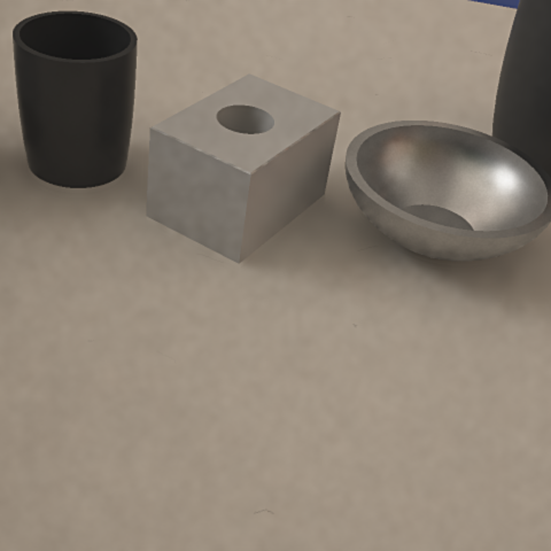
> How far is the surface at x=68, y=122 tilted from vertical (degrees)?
2
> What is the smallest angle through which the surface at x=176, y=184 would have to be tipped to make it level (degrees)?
90
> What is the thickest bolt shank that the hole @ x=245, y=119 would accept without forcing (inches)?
0.9
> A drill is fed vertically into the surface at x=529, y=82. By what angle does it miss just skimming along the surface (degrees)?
4
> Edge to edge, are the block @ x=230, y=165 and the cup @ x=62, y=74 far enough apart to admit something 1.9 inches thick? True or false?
False
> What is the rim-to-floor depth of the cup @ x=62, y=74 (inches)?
1.9
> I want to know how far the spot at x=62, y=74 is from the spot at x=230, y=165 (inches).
2.8
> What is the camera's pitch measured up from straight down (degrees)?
52
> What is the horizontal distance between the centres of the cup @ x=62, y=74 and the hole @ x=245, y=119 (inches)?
2.7
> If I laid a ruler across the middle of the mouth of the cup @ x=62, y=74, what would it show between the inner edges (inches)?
1.6
